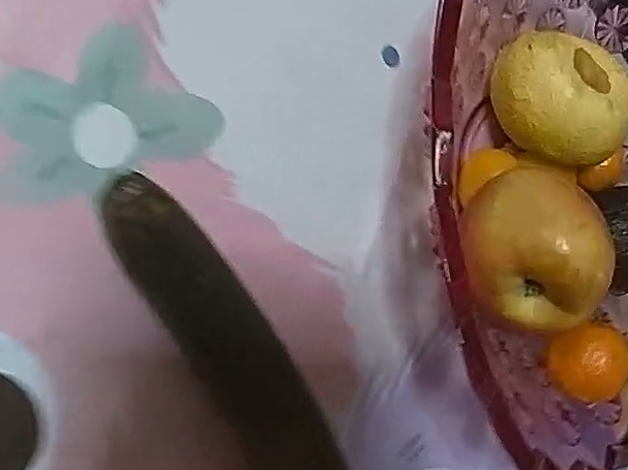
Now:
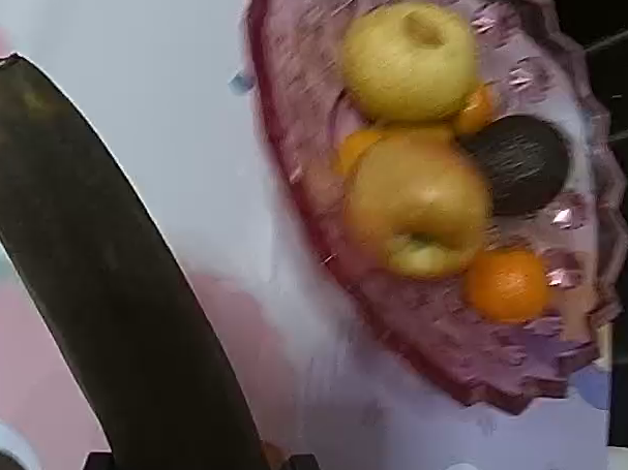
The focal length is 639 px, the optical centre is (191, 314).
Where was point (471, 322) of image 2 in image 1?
[538, 385]
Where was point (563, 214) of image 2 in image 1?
out of view
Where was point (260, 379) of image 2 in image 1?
[317, 380]
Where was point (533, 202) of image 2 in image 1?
out of view
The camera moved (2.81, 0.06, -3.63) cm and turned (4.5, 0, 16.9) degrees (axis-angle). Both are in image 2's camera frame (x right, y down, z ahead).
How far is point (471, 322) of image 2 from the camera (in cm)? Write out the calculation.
In image 1: (538, 385)
Lens distortion: too large to triangulate
Depth ≈ 30.4 cm
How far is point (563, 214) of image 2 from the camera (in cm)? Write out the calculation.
In image 1: out of view, so can't triangulate
Depth ≈ 34.3 cm
